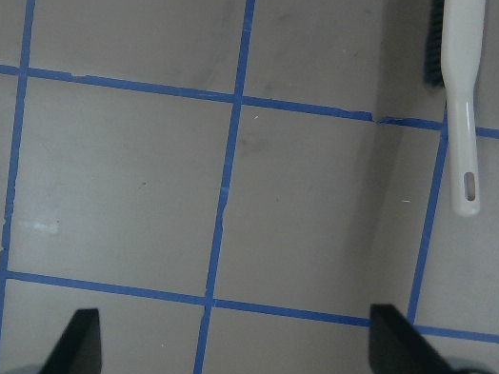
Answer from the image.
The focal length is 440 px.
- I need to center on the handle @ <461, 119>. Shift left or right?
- Right
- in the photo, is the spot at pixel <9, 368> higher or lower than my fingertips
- Lower
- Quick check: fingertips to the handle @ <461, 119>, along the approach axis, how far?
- ~0.289 m
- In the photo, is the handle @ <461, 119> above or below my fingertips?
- Above
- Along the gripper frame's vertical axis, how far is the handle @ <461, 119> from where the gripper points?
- Up 0.070 m
